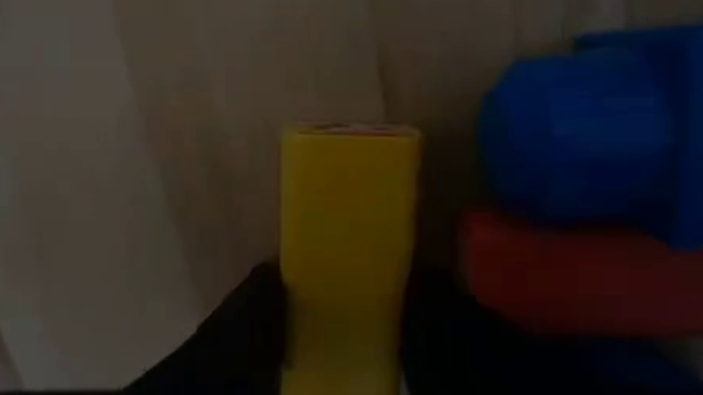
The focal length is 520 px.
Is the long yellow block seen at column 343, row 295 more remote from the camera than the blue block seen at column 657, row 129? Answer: yes
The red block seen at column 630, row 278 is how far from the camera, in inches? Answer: ~3.3 in
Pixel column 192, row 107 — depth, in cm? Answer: ~9.2 cm
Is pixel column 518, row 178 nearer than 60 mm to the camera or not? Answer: no
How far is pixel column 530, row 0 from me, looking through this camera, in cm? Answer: ~9.0 cm
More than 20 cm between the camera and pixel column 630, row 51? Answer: no
